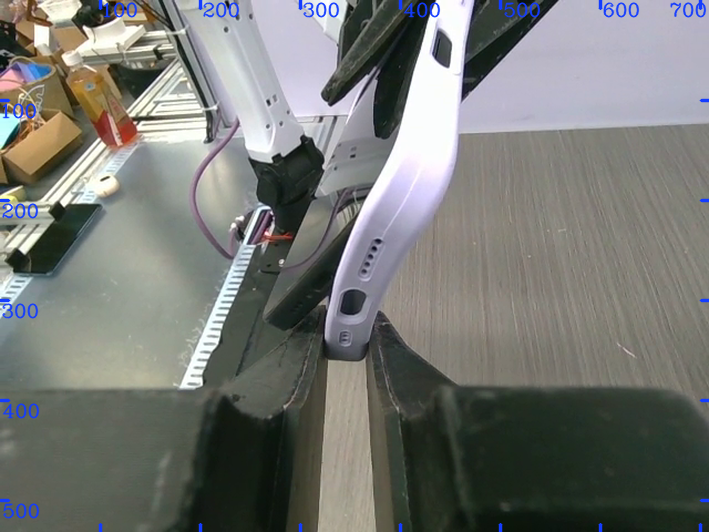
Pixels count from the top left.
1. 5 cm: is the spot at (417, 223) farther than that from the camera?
Yes
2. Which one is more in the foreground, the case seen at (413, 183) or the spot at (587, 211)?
The case seen at (413, 183)
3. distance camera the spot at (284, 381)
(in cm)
8.3 cm
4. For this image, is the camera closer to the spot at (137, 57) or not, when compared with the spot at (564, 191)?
No
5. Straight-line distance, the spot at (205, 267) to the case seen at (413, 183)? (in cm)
60.5 cm
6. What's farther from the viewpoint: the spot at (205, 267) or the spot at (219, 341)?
The spot at (205, 267)
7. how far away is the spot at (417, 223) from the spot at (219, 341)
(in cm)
50.5 cm
